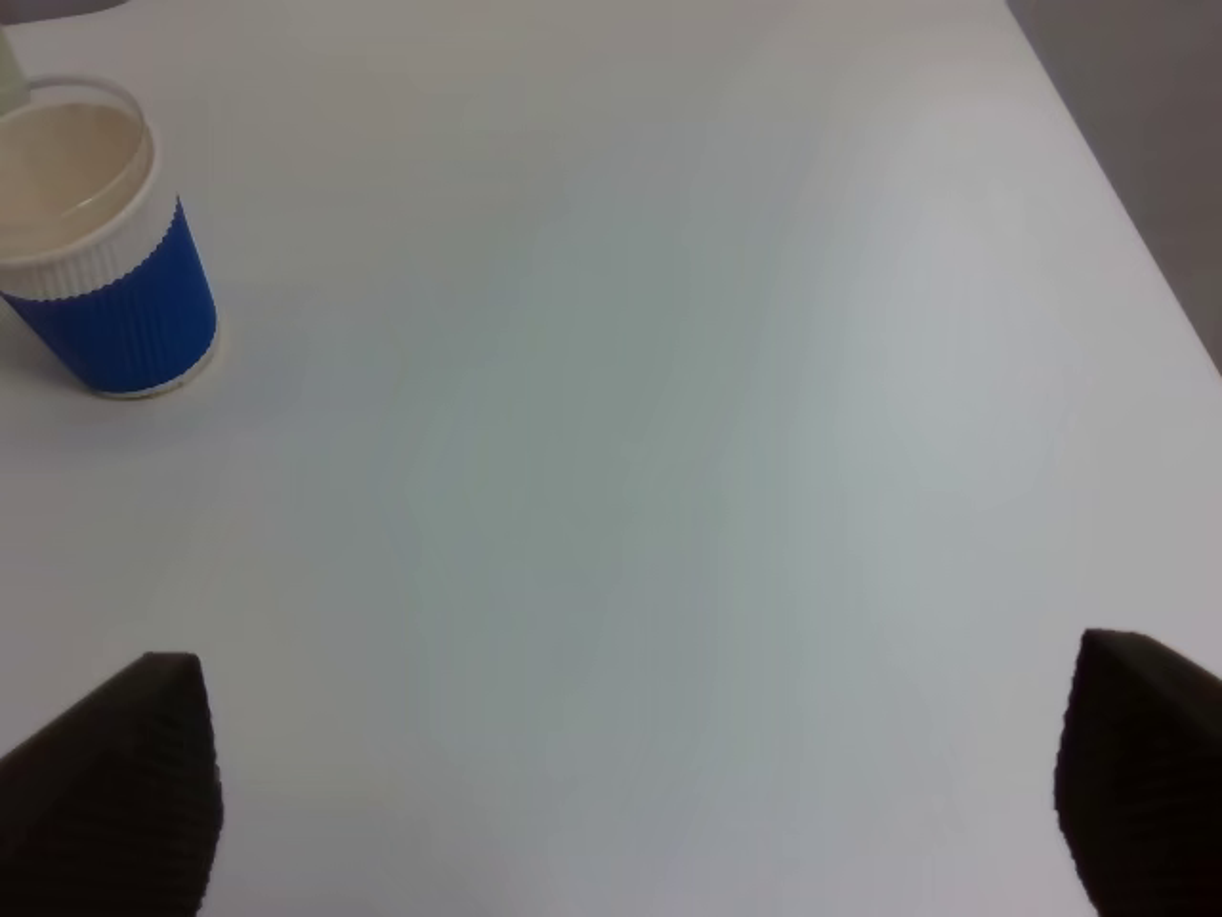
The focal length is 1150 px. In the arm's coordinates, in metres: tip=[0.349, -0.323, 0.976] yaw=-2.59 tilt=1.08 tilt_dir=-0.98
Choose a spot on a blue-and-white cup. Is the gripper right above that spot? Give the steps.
Blue-and-white cup: at (96, 237)
Where the gripper would land: below the picture
Error right in the picture ≈ -0.177 m
Error up in the picture ≈ 0.241 m
Picture right, in the arm's axes = (cos(yaw), sin(yaw)) = (cos(-2.59), sin(-2.59)) = (-0.852, -0.524)
Picture up, in the arm's axes = (-sin(yaw), cos(yaw)) = (0.524, -0.852)
Move = error right · picture right + error up · picture up = -0.177 · (-0.852, -0.524) + 0.241 · (0.524, -0.852) = (0.277, -0.113) m
Goal = tip + move = (0.349, -0.323) + (0.277, -0.113) = (0.626, -0.436) m
Length of the move = √(0.277² + (-0.113)²) = 0.299 m
Lined up (within 0.02 m)? 0.299 ≥ 0.02, so no
